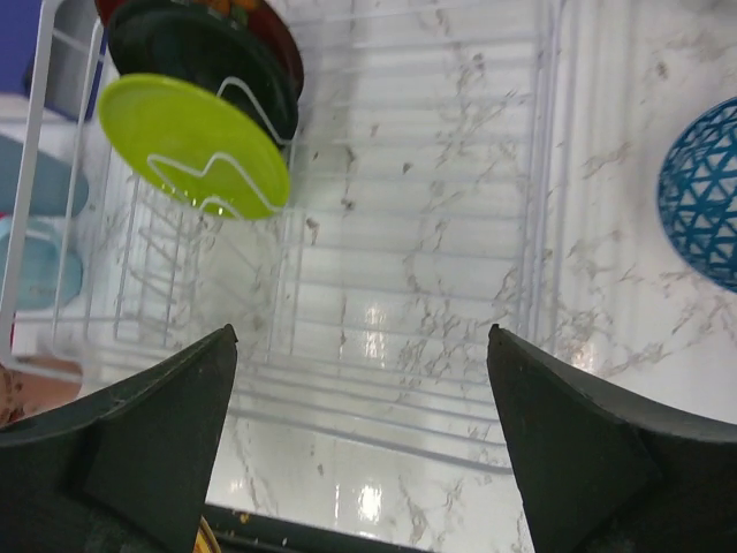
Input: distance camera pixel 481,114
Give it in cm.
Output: Roughly 35.3 cm from the viewpoint.
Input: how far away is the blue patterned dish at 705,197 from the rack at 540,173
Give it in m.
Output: Looks like 0.104 m.
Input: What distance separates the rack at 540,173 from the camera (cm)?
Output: The depth is 33.4 cm.
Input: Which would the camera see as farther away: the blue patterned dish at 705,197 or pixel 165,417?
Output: The blue patterned dish at 705,197 lies farther out.
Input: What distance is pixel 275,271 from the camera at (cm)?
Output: Maybe 40.2 cm.
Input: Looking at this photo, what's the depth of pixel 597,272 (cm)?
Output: Close to 31.7 cm.
